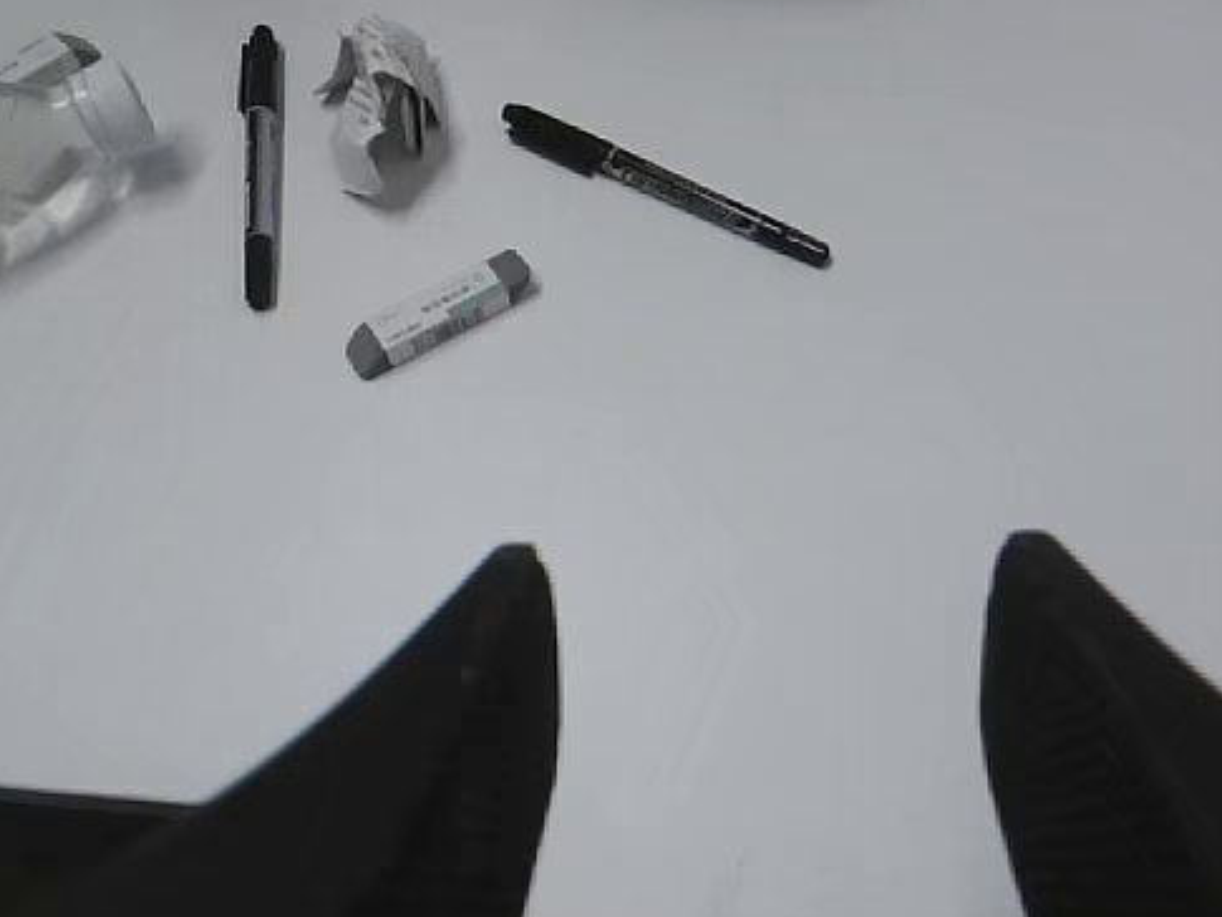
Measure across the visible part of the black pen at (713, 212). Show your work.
Actual span ≈ 13.6 cm
Opposite edges: (503, 115), (828, 265)
Span in pixels = √((828 − 503)² + (265 − 115)²) = 358 px
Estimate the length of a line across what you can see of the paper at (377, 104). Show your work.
Actual span ≈ 4.0 cm
Opposite edges: (338, 115), (440, 87)
Span in pixels = √((440 − 338)² + (115 − 87)²) = 106 px
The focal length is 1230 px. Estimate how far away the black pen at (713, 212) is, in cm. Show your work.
Distance from the camera = focal length × actual span ÷ span in pixels = 1230 × 13.6 ÷ 358 = 46.7 cm
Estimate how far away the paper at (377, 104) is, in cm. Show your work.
Distance from the camera = focal length × actual span ÷ span in pixels = 1230 × 4.0 ÷ 106 = 46.4 cm
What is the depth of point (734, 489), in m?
0.379
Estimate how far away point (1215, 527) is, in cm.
37.0
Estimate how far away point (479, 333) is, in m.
0.414
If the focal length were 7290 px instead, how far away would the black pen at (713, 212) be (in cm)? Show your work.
Distance from the camera = focal length × actual span ÷ span in pixels = 7290 × 13.6 ÷ 358 = 276.9 cm
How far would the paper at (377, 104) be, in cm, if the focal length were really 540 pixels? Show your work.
Distance from the camera = focal length × actual span ÷ span in pixels = 540 × 4.0 ÷ 106 = 20.4 cm
